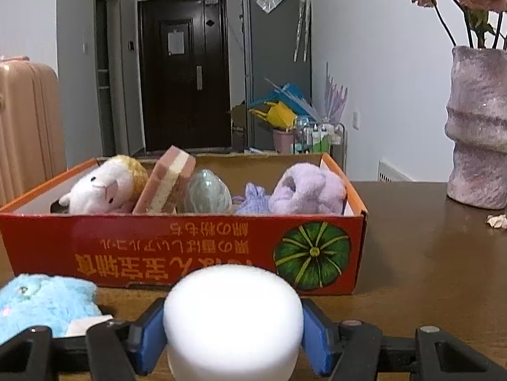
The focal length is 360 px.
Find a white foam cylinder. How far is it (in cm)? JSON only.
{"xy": [232, 332], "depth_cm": 11.4}
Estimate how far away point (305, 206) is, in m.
0.297
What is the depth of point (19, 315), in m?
0.201
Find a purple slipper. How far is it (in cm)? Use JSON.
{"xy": [308, 189], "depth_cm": 29.5}
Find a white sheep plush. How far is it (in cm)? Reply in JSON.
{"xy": [104, 187], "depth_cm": 32.1}
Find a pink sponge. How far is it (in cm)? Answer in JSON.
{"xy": [169, 182], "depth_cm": 31.2}
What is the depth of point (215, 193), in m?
0.372
